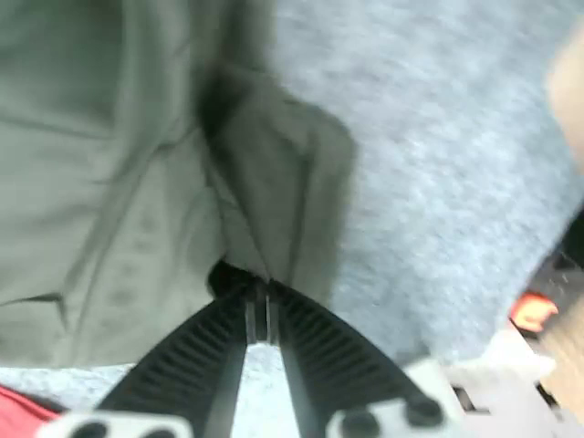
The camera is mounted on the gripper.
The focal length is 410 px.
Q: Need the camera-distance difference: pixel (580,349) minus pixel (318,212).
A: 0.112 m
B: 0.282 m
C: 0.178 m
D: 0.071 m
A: D
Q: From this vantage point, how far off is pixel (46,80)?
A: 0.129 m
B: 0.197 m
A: A
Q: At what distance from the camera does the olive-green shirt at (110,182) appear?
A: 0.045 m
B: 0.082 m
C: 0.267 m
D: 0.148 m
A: D
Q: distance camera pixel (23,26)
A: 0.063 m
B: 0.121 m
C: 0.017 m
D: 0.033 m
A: B
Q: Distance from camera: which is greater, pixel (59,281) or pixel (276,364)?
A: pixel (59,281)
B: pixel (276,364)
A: B
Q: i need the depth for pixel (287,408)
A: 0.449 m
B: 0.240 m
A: B
